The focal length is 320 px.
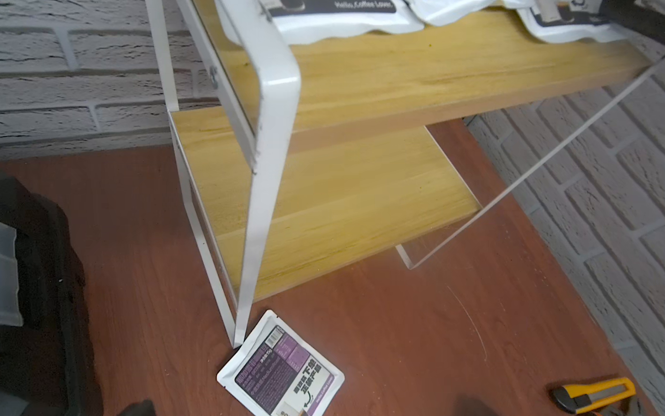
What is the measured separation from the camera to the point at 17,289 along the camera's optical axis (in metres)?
0.20

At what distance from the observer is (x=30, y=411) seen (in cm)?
17.3

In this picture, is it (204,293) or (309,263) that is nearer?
(309,263)

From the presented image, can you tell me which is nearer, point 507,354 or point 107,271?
point 107,271

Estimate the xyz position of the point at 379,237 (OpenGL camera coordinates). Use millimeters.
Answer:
(43, -27, -310)

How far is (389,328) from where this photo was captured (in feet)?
1.45

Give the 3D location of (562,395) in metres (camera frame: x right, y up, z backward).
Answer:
(0.321, -0.247, -0.461)

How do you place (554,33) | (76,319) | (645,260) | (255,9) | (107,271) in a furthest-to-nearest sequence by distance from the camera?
(645,260) → (107,271) → (76,319) → (554,33) → (255,9)

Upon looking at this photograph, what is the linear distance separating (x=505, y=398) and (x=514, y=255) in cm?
23.3

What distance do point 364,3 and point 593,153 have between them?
0.60 m

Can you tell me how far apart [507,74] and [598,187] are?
1.778ft

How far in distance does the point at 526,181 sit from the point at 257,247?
678 millimetres

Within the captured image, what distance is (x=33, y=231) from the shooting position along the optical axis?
0.23 meters

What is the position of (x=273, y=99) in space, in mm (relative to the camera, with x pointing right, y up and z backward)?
(-17, 28, -91)

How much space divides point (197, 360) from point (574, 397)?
0.51 meters

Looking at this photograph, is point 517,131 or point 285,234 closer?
point 285,234

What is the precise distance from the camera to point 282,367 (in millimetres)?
365

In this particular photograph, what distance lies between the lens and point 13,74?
33.6 centimetres

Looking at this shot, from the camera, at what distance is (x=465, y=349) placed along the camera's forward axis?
0.46 metres

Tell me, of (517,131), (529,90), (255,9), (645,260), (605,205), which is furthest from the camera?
(517,131)

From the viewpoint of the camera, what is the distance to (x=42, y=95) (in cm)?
36.4

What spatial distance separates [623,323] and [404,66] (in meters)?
0.67

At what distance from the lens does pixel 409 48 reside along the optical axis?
15.5 centimetres
